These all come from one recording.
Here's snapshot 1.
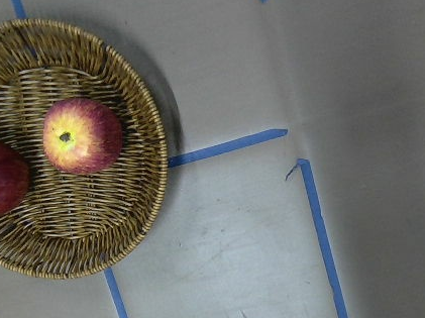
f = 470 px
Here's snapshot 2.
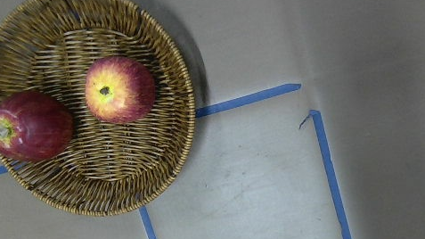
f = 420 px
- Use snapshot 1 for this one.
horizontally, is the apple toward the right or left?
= left
